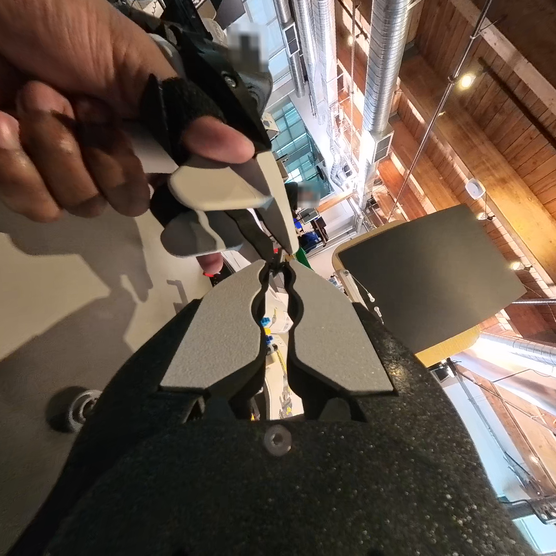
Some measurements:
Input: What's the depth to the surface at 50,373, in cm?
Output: Around 10.6 centimeters.
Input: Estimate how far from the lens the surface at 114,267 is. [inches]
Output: The surface at 114,267 sits about 6.5 inches away.
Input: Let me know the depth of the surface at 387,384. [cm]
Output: It's roughly 6.6 centimeters from the lens.
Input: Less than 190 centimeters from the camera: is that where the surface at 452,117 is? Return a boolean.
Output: False
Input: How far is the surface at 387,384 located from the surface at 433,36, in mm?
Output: I get 4689 millimeters.
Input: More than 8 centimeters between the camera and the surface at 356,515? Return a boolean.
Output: False
